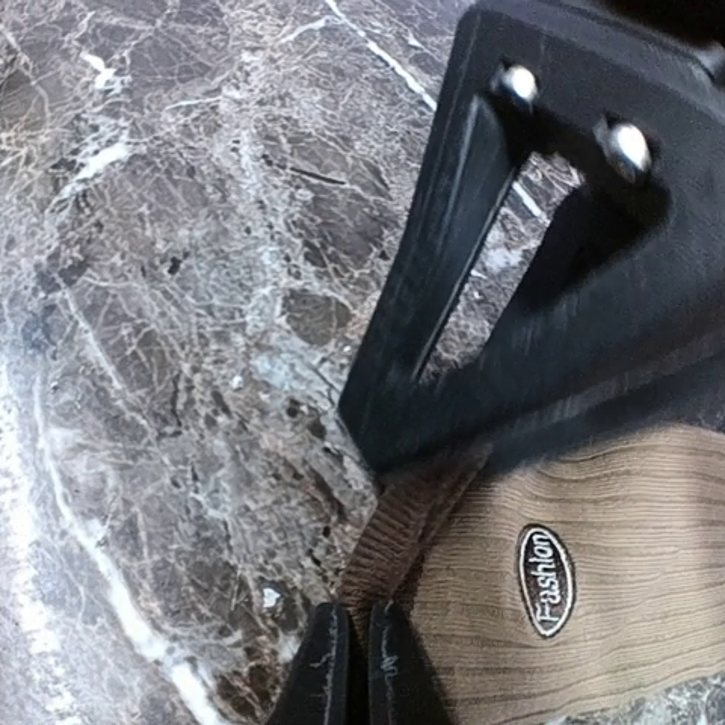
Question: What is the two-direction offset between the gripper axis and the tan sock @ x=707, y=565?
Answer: right: 109 mm, then down: 24 mm

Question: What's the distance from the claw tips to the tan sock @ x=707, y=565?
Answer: 114 mm

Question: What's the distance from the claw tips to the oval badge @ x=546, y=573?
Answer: 51 mm

